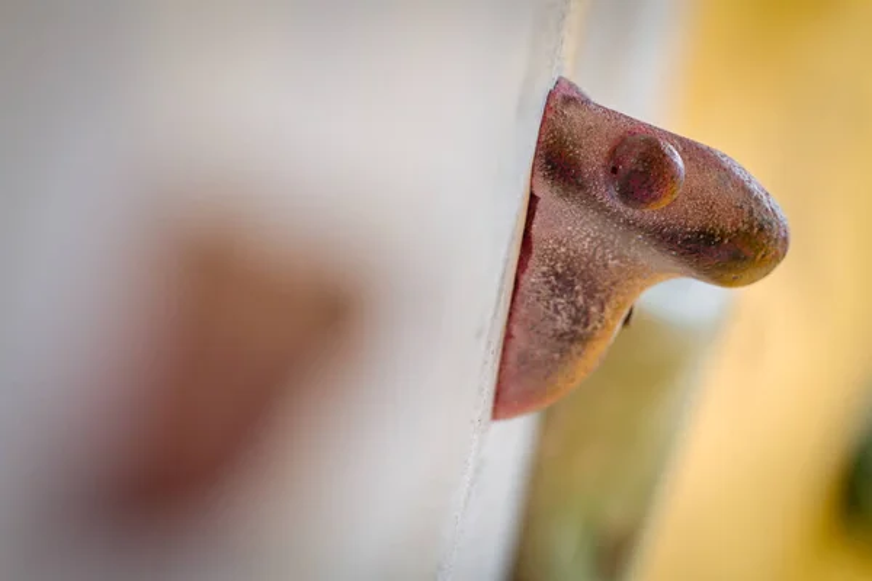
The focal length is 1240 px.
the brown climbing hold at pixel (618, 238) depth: 0.411 meters.
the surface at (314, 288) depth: 0.365 meters.
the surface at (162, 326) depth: 0.325 meters.
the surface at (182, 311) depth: 0.329 meters.
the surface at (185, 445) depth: 0.344 meters.
